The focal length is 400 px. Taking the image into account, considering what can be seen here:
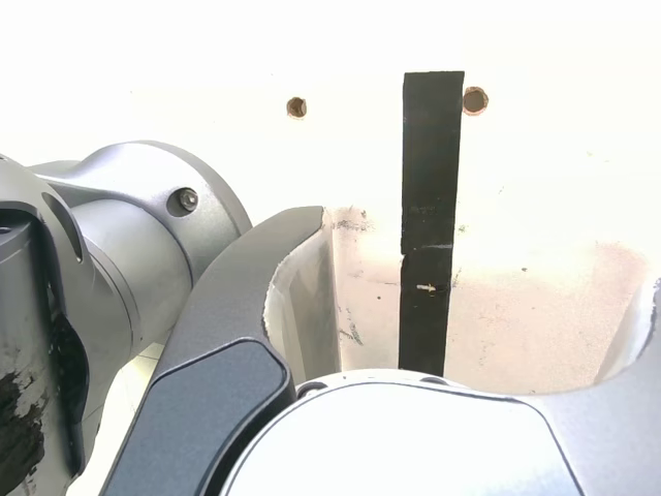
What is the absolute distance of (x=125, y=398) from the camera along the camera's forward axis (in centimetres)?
26.5

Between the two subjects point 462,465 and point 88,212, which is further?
point 88,212

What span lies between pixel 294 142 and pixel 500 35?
8.0cm

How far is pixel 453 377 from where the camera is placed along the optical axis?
0.587 feet

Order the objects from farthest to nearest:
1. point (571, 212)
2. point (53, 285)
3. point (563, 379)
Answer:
point (563, 379) > point (571, 212) > point (53, 285)

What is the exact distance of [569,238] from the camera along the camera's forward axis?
142 mm

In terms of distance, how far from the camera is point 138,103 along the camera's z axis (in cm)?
17.6

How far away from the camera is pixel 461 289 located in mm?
162

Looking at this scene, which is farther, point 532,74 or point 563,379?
point 563,379

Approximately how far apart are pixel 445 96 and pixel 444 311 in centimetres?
8.4

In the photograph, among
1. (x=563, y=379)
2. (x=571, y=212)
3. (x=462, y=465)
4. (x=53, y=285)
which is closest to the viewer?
(x=462, y=465)

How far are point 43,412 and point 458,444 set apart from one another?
0.120 meters

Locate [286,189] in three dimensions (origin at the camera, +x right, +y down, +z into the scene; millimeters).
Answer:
(-17, -25, 170)

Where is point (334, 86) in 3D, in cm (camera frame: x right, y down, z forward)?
(0.2, -6.0, 14.8)

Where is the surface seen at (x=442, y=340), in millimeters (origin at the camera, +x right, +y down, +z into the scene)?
(50, 40, 173)

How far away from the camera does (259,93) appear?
0.158m

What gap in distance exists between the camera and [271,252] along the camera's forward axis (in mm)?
95

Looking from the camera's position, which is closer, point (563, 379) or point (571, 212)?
point (571, 212)

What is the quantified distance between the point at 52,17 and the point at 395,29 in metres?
0.150

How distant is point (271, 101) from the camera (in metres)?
0.157

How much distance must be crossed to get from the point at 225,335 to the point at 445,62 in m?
0.114

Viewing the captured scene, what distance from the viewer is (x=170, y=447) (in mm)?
59
